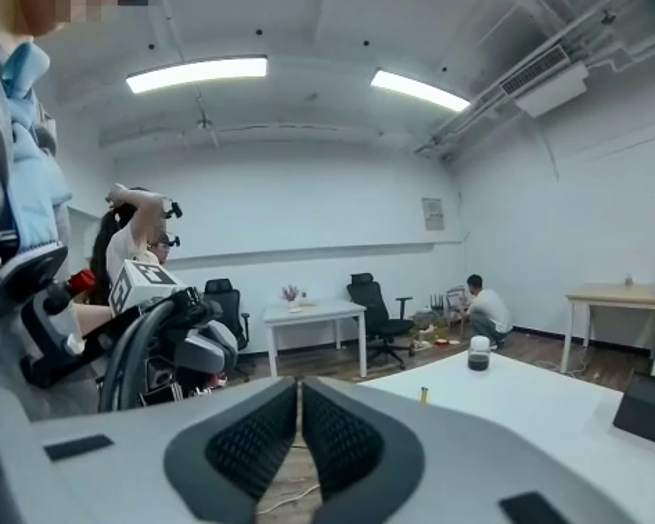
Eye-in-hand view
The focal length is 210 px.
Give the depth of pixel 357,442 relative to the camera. 7.2 centimetres
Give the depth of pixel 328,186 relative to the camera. 287.4 centimetres
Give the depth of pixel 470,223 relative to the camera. 331.6 centimetres
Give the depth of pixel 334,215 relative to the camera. 287.1 centimetres
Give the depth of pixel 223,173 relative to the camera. 248.6 centimetres
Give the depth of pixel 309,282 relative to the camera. 278.3 centimetres
